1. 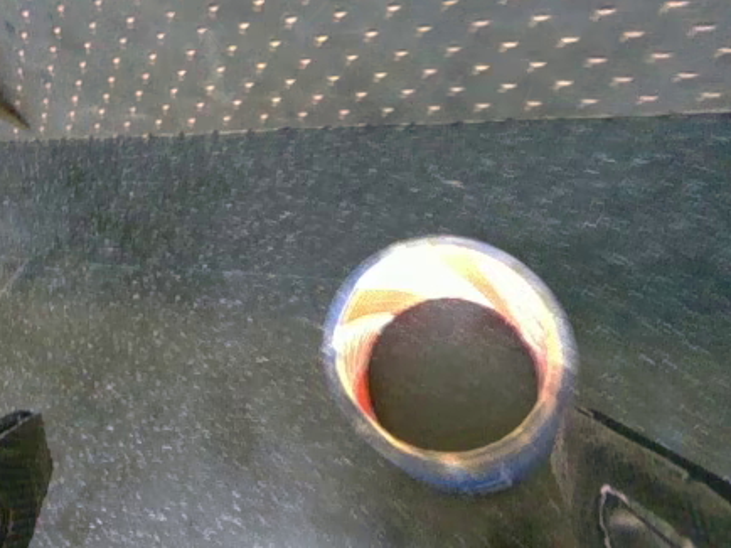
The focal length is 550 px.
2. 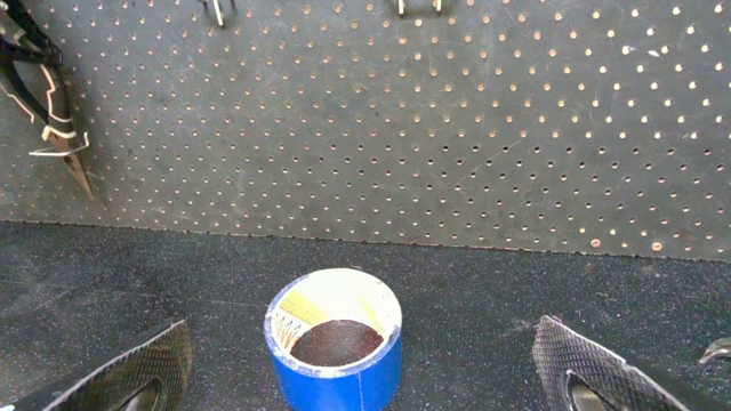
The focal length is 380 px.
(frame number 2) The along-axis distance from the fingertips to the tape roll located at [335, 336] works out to 0.136 m.
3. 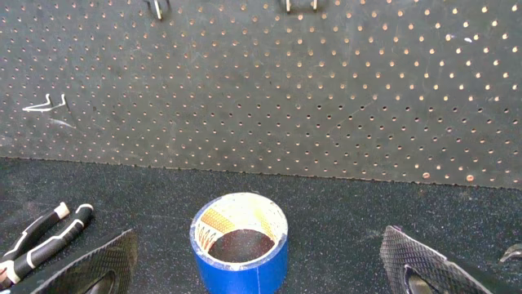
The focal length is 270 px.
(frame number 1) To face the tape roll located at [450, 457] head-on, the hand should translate 0.049 m right and 0.077 m down.
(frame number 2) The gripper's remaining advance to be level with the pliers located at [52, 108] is 0.276 m.
